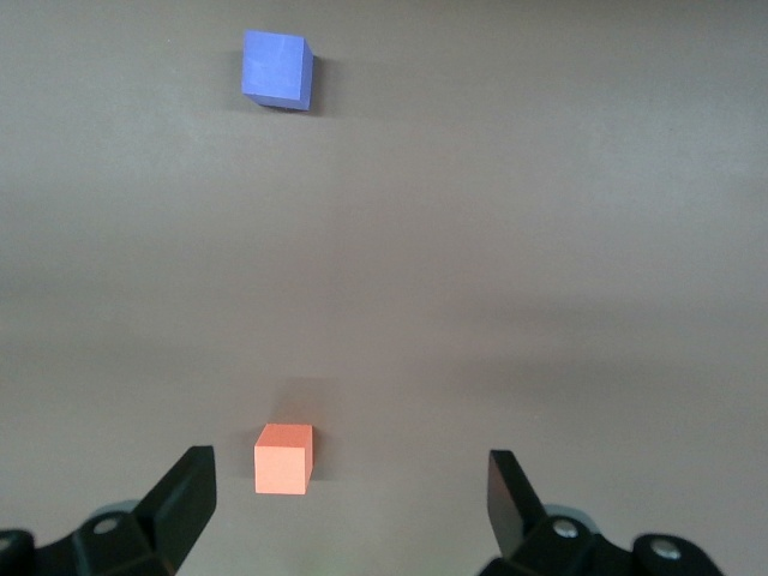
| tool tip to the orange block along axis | 37 cm. |
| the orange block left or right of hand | Left. |
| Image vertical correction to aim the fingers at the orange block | Down. |
